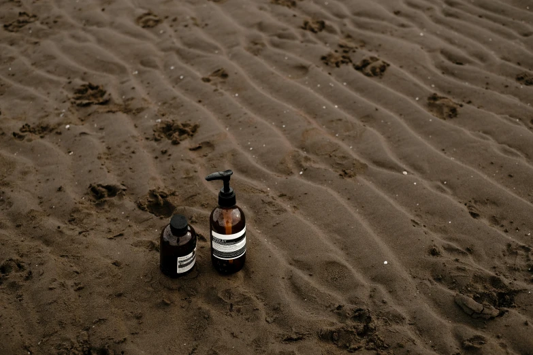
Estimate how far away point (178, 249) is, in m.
2.549
